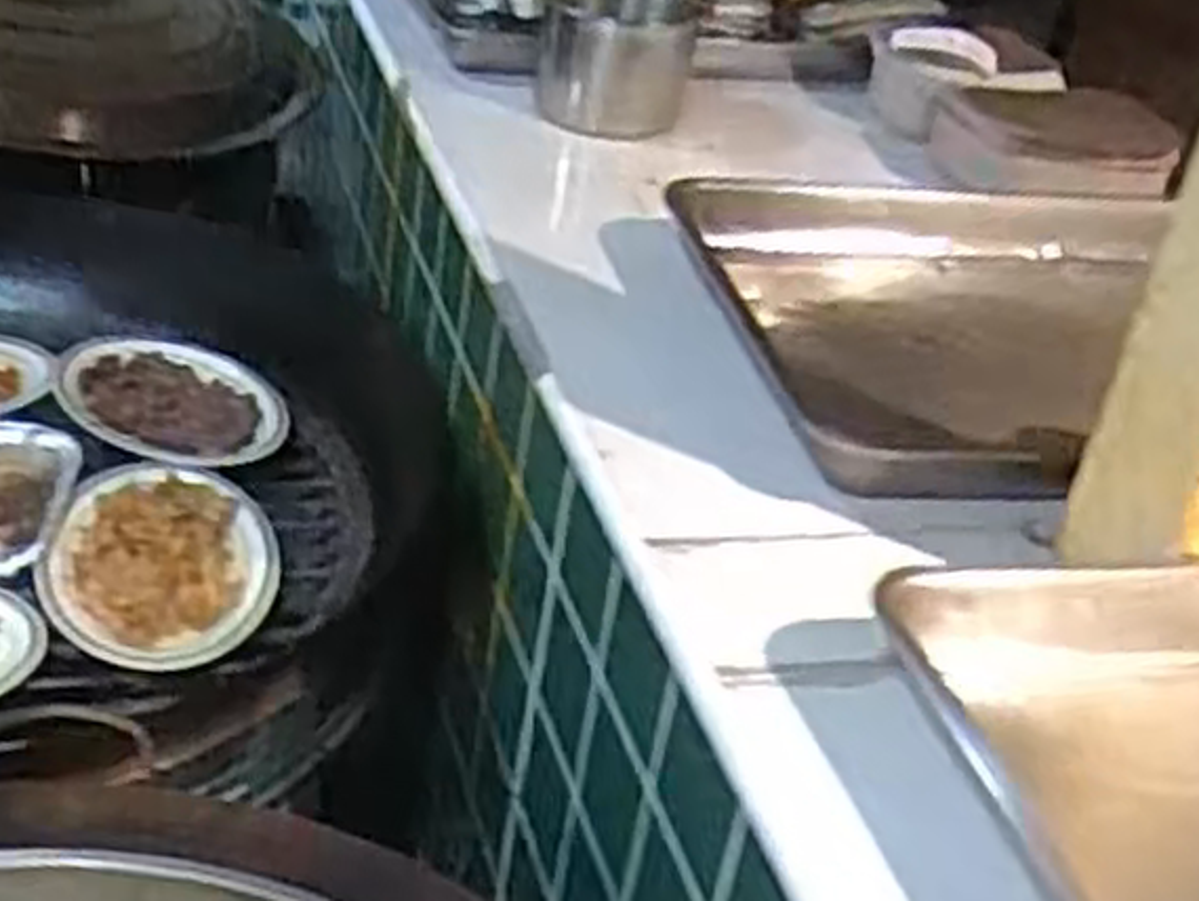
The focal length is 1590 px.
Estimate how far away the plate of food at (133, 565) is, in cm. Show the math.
Endpoints: (33, 566), (282, 566)
Actual span ≈ 19.2 cm
Span in pixels = 282 - 33 = 249 px
Depth = focal length * actual span / span in pixels = 1590 * 19.2 / 249 = 122.6 cm
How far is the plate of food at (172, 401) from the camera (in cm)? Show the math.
Endpoints: (54, 383), (290, 424)
Actual span ≈ 21.5 cm
Span in pixels = sqrt((290 - 54)^2 + (424 - 383)^2) = 240 px
Depth = focal length * actual span / span in pixels = 1590 * 21.5 / 240 = 142.4 cm
